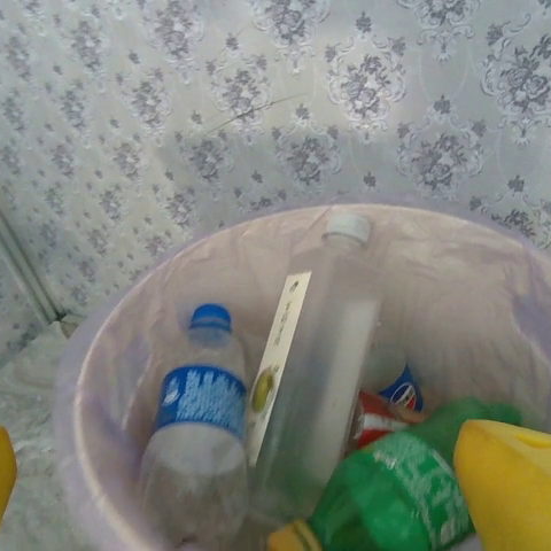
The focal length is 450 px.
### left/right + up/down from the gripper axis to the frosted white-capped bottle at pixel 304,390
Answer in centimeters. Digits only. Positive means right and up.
(4.5, -10.9)

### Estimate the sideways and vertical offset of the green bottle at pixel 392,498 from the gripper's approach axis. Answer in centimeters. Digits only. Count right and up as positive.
(7.8, -12.0)

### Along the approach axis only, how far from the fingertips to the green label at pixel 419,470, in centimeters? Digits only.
9.3

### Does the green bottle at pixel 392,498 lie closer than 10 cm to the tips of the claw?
no

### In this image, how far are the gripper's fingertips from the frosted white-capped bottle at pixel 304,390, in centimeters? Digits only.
19.0

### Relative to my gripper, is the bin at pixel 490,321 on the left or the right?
right

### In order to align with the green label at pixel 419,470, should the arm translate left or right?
right

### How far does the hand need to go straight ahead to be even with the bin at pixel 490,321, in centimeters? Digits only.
18.2

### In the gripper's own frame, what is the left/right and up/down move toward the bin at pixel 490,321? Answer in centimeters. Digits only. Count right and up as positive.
(17.1, -8.1)

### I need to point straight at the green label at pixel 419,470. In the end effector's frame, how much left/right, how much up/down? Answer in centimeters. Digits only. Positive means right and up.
(9.5, -11.4)

